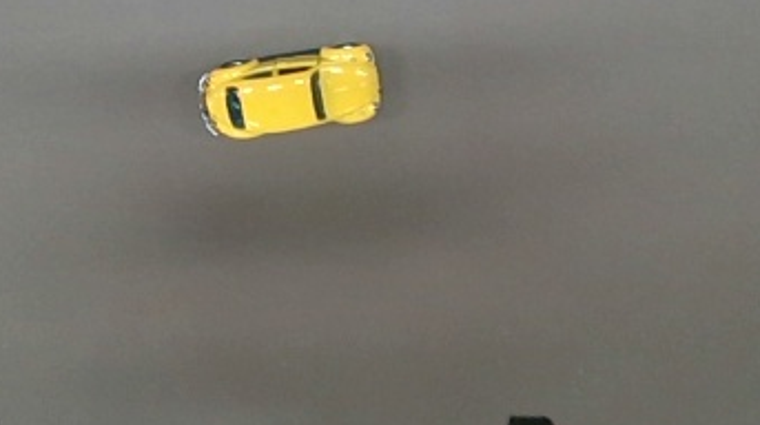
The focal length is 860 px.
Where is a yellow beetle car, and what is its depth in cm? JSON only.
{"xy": [331, 85], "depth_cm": 50.8}
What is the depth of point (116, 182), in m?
0.551
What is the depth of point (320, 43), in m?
0.529
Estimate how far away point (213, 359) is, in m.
0.583
